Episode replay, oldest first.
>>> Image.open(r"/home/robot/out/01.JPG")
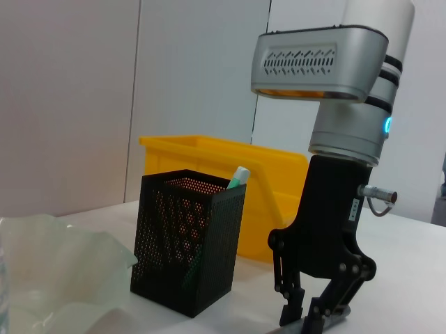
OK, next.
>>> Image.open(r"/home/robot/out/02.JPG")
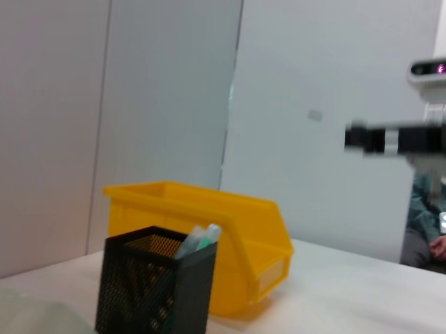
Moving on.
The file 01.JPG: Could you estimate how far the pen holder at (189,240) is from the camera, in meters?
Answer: 0.359 meters.
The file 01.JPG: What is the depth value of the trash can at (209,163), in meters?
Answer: 0.513 meters.
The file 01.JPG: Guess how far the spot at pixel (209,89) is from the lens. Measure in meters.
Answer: 0.819 meters.
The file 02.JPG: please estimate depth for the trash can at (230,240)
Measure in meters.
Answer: 0.459 meters.
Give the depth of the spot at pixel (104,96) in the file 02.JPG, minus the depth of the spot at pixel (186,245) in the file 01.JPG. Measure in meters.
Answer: 0.266 meters.
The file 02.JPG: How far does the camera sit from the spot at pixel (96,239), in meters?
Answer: 0.660 meters.
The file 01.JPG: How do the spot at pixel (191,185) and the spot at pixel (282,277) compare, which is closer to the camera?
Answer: The spot at pixel (282,277).
